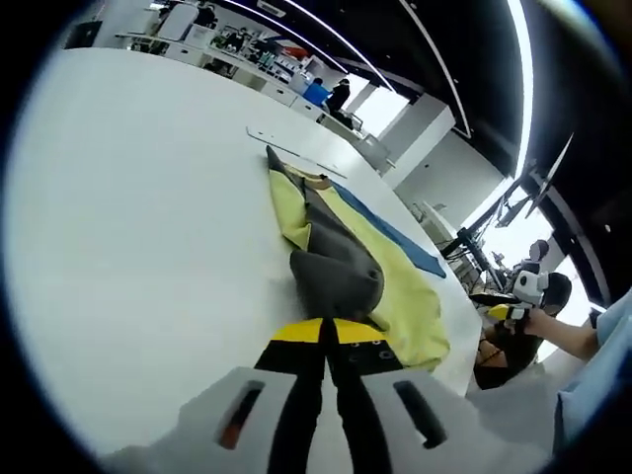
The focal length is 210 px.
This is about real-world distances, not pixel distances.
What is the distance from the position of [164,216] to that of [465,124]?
16.929 ft

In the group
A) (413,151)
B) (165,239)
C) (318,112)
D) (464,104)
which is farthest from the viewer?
(413,151)

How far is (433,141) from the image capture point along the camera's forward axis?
3889 millimetres

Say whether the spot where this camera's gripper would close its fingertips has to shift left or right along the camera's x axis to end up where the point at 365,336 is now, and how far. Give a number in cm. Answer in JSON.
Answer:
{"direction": "right", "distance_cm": 2.3}

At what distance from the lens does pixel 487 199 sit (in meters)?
3.608

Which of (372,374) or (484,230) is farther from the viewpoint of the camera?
(484,230)

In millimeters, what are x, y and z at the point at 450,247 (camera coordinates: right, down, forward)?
(651, 79, 941)

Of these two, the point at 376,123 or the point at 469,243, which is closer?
the point at 469,243

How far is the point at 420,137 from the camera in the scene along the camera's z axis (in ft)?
12.091

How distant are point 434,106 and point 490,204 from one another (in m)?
2.488

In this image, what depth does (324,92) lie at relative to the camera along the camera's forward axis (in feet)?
7.138

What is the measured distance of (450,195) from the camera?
4.185 meters

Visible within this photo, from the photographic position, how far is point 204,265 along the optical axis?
0.453 ft

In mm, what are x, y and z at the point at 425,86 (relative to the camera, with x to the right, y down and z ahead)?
(2231, -3260, 3416)

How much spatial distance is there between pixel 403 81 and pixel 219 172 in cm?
564.8

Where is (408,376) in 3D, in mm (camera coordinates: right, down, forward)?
(29, 51, 56)

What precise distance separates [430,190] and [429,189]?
35 mm

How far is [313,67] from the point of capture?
3.972 m

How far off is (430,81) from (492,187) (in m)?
2.698

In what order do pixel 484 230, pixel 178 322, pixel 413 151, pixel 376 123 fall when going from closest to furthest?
pixel 178 322, pixel 484 230, pixel 413 151, pixel 376 123

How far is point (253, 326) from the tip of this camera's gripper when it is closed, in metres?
0.052

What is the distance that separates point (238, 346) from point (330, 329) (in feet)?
0.206

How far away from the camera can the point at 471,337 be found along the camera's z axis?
1.283 ft

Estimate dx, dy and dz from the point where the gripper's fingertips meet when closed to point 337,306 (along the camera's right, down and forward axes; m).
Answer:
(0.011, 0.005, 0.023)

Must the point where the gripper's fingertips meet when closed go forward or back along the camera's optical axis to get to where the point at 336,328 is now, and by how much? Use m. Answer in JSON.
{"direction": "back", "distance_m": 0.021}

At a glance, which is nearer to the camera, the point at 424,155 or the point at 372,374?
the point at 372,374

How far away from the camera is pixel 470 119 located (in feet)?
10.300
